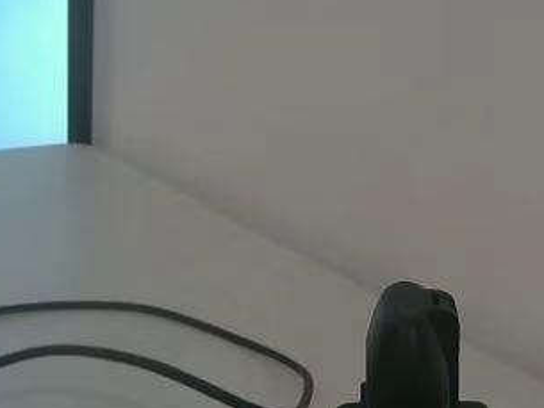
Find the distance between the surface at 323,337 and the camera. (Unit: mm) 448
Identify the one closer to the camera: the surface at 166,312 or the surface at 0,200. surface at 166,312
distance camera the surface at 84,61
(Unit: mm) 748
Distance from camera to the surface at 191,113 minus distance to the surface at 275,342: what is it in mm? 217
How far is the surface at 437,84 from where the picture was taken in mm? 465
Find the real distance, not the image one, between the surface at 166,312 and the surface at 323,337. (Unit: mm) 100
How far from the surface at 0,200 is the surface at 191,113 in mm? 172
